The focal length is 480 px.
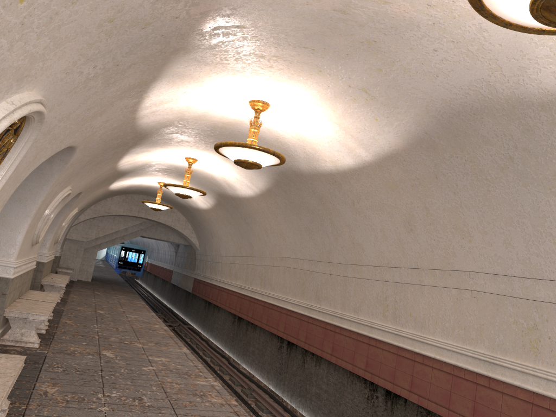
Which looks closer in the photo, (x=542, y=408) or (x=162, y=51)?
(x=162, y=51)

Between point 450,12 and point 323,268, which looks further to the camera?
point 323,268

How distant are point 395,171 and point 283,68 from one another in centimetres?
219

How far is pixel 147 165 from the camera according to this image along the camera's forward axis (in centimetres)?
1225

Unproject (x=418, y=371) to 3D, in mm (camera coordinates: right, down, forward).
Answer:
(1987, 2302, 6817)

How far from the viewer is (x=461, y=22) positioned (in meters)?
3.91

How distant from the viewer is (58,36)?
281cm

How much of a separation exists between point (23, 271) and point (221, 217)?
7.83m

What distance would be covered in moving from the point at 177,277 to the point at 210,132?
1774cm

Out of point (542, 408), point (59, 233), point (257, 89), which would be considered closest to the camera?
point (542, 408)

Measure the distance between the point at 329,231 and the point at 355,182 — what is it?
190cm

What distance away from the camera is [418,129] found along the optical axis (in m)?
5.61

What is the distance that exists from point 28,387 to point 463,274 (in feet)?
17.5

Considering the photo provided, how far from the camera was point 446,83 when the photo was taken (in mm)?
4709

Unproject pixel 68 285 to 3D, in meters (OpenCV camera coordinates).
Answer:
(-7.78, 2.86, 17.91)

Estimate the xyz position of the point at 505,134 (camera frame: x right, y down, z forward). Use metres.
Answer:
(2.24, -0.73, 4.76)

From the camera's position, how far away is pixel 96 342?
8.43 metres

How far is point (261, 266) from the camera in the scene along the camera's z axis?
13.5m

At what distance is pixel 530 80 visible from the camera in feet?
13.5

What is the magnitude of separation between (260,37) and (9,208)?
15.7 ft

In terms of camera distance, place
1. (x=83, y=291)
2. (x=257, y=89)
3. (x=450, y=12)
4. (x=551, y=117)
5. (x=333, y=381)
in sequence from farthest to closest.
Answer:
(x=83, y=291), (x=333, y=381), (x=257, y=89), (x=551, y=117), (x=450, y=12)

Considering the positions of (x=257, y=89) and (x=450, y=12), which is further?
(x=257, y=89)

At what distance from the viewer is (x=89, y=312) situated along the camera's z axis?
11.9 m
